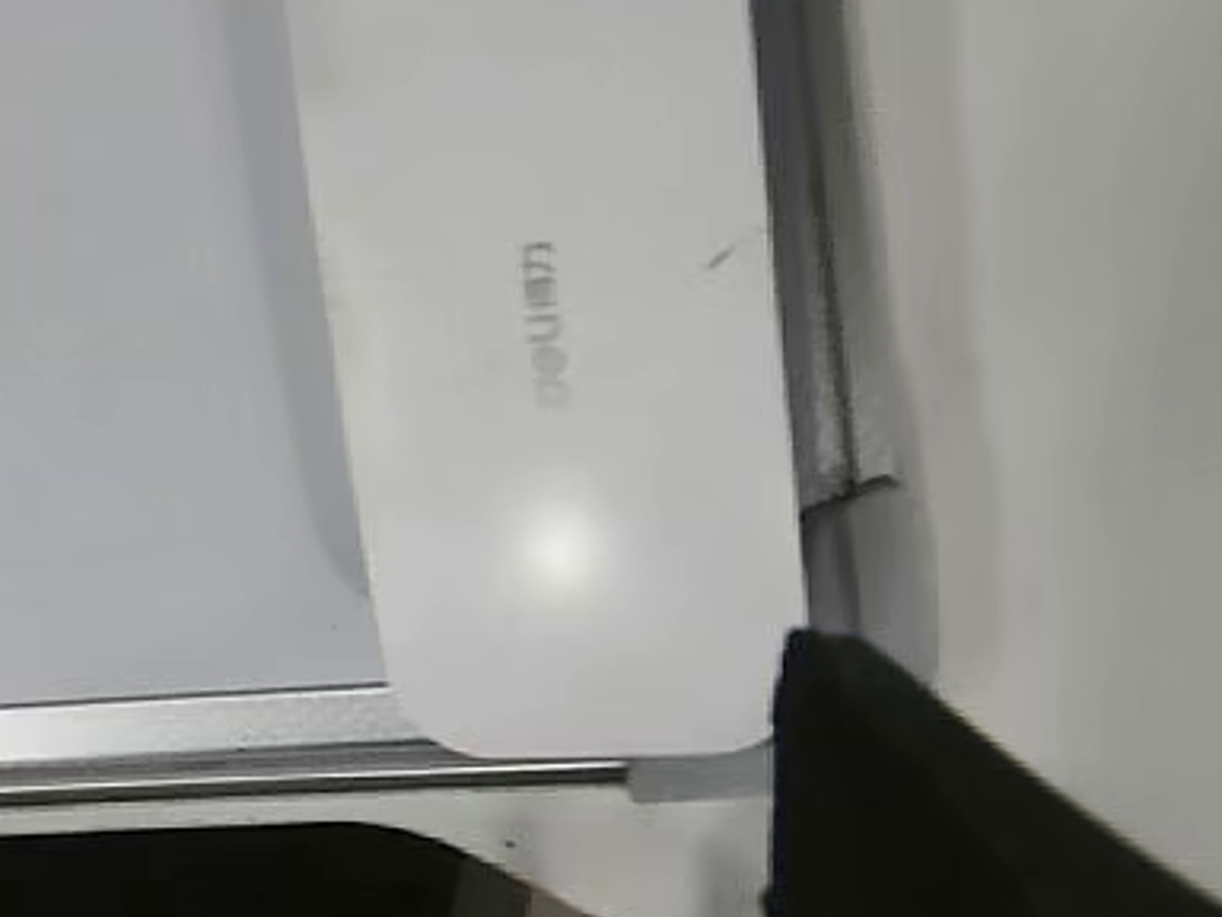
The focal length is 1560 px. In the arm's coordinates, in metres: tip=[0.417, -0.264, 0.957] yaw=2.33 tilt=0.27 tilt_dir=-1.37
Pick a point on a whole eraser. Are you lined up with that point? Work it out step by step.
Whole eraser: at (539, 281)
Going straight down, the gripper lands at: (526, 399)
Gap right in the picture ~ 0.002 m
Gap up in the picture ~ 0.016 m
Picture right, in the arm's axes = (cos(yaw), sin(yaw)) = (cos(2.33), sin(2.33)) = (-0.688, 0.725)
Picture up, in the arm's axes = (-sin(yaw), cos(yaw)) = (-0.725, -0.688)
Move = gap right * picture right + gap up * picture up = 0.002 * (-0.688, 0.725) + 0.016 * (-0.725, -0.688) = (-0.013, -0.010) m
Goal = tip + move = (0.417, -0.264) + (-0.013, -0.010) = (0.404, -0.274) m
Length of the move = sqrt((-0.013)**2 + (-0.010)**2) = 0.016 m
Lined up (within 0.02 m)? 0.016 < 0.02, so yes
